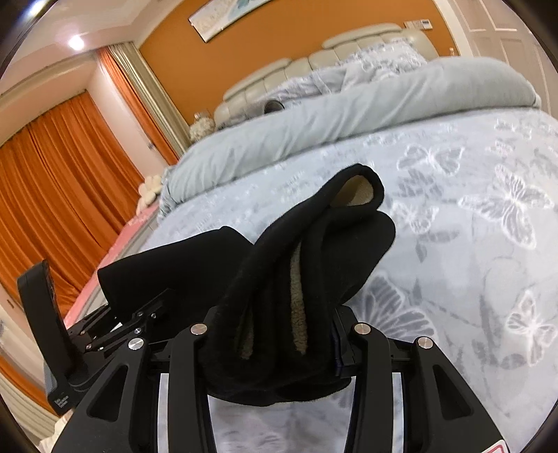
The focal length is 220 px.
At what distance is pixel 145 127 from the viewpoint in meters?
1.559

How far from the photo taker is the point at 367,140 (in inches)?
20.15

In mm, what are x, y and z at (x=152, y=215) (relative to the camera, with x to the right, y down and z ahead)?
(-1143, -171, 1698)

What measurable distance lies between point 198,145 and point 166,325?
3.666 feet

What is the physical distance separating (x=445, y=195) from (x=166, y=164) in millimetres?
2171

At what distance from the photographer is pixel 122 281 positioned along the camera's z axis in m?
0.164

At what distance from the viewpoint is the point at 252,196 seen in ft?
1.928

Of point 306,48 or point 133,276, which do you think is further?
point 306,48

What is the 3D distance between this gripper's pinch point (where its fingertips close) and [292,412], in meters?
0.125

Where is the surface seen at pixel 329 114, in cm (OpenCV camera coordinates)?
(15.0, -36.9, 58.3)

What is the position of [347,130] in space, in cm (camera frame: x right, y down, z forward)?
(19.8, -30.9, 57.1)

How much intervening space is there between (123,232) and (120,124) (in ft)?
3.867

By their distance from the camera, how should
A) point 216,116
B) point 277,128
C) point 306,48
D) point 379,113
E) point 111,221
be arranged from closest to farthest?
point 379,113 → point 277,128 → point 306,48 → point 216,116 → point 111,221

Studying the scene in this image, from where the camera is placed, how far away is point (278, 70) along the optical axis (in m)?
1.281

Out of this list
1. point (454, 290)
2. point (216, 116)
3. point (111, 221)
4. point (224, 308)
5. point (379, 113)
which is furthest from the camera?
point (111, 221)

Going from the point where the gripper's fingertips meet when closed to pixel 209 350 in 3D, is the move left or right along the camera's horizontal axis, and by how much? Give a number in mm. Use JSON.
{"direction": "left", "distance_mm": 26}

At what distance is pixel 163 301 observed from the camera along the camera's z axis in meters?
0.177

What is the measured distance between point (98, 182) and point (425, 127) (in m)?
2.658

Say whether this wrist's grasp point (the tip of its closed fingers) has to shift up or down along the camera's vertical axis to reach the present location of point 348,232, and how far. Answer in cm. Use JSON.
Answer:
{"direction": "up", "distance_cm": 3.7}

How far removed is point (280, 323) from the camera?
7.6 cm

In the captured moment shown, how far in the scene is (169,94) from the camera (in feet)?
5.812

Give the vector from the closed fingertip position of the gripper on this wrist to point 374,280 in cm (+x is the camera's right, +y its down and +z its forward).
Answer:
(10.1, 1.3, 8.7)

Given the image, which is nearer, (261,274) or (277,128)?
(261,274)

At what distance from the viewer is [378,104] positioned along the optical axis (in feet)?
1.608

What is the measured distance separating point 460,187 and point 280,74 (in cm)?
154.5

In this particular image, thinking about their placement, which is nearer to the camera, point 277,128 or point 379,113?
point 379,113

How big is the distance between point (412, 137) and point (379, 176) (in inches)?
7.58
